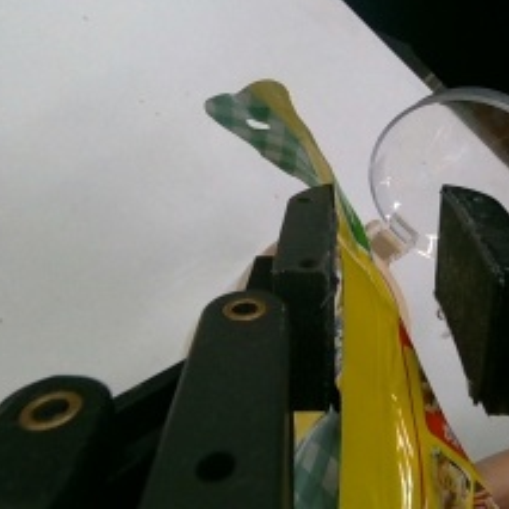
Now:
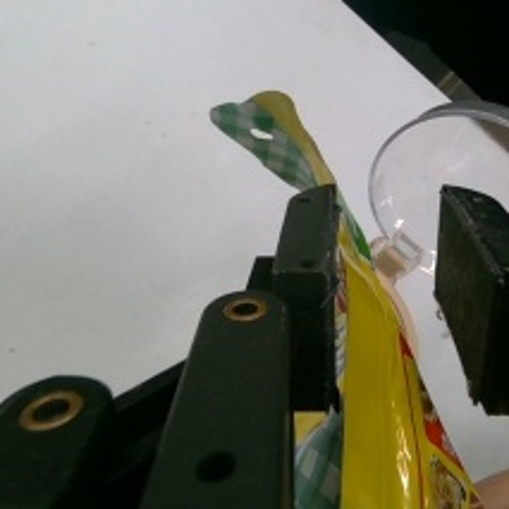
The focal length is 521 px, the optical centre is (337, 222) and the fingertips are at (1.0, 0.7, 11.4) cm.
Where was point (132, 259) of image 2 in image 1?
[124, 235]
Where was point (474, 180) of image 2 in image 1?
[471, 167]
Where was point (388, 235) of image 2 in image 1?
[384, 216]
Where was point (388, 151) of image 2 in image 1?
[390, 134]
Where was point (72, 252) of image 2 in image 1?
[63, 225]
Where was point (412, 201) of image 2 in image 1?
[410, 186]
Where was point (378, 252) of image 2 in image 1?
[373, 234]
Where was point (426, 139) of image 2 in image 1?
[426, 124]
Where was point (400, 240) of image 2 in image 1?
[396, 222]
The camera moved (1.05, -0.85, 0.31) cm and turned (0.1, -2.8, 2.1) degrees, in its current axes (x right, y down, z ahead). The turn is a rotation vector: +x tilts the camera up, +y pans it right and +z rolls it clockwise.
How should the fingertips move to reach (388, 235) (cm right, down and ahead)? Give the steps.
Match in image 1: (384, 216)
Lens distortion: small
Corrected for the turn = (384, 216) rotated by (-0.1, 2.8, -2.1) degrees = (410, 215)
Disparity in x = 410 - 388 = 22 px
Pixels from centre = 410 - 337 = 73 px
Depth = (focal length * move right - pixels from centre * move ahead) / disparity = (521 * 1.05 - 73 * 0.31) / 22 = (547.05 - 22.63) / 22 = 524.42 / 22 = 23.8 cm
Right of the camera = (x - centre x) * depth / focal length = (388 - 337) * 23.8 / 521 = 2.3 cm
Down from the camera = (y - centre y) * depth / focal length = (235 - 222) * 23.8 / 521 = 0.6 cm
Offset = (right, down, depth) - fingertips = (2.3, 0.6, 23.8) - (1.0, 0.7, 11.4) = (1.3, -0.1, 12.4) cm
Between the fingers? no
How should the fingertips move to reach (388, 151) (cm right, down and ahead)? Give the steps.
Match in image 1: (390, 134)
Lens distortion: small
Corrected for the turn = (390, 134) rotated by (-0.1, 2.8, -2.1) degrees = (413, 132)
Disparity in x = 413 - 388 = 25 px
Pixels from centre = 413 - 337 = 76 px
Depth = (focal length * move right - pixels from centre * move ahead) / disparity = (521 * 1.05 - 76 * 0.31) / 25 = (547.05 - 23.56) / 25 = 523.49 / 25 = 20.9 cm
Right of the camera = (x - centre x) * depth / focal length = (388 - 337) * 20.9 / 521 = 2.0 cm
Down from the camera = (y - centre y) * depth / focal length = (151 - 222) * 20.9 / 521 = -2.8 cm
Offset = (right, down, depth) - fingertips = (2.0, -2.8, 20.9) - (1.0, 0.7, 11.4) = (1.0, -3.5, 9.5) cm
Between the fingers? no
